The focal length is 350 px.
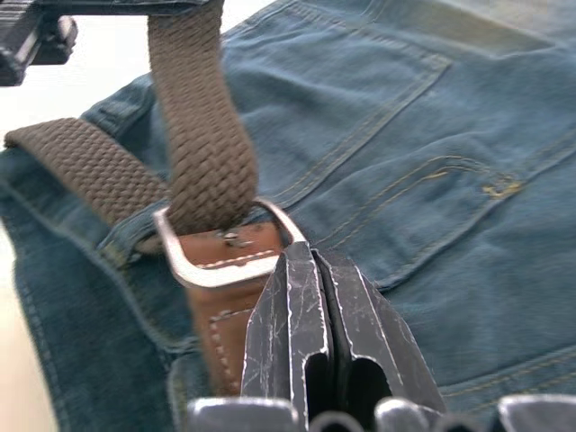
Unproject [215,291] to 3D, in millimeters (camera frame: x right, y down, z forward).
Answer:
(-20, 20, 94)

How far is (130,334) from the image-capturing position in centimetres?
14.6

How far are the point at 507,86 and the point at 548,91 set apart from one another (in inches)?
0.80

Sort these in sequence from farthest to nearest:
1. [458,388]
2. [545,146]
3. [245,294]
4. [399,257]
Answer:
[545,146] > [399,257] > [458,388] > [245,294]

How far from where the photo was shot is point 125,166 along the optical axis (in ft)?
0.54

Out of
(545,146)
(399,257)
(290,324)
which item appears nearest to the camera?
(290,324)

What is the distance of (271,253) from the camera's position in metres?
0.11

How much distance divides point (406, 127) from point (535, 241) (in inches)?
3.35

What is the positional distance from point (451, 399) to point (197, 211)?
0.352 ft

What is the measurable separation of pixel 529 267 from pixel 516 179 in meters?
0.05

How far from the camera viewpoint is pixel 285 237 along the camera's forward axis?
0.11 m

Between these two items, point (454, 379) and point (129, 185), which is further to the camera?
point (129, 185)

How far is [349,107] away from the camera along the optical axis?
208 mm

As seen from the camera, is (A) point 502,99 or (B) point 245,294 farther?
(A) point 502,99

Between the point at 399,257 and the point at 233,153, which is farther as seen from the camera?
the point at 399,257

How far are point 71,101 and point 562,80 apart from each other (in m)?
0.31

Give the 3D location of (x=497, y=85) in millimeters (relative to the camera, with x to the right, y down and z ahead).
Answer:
(121, -76, 204)

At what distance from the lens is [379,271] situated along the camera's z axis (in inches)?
5.81

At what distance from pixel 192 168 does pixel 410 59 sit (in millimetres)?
181

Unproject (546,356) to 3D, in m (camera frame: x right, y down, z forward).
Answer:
(0.093, 0.051, 0.128)

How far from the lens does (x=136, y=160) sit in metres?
0.17

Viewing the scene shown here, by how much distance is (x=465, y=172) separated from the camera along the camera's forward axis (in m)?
0.17

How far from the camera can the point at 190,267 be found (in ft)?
0.32
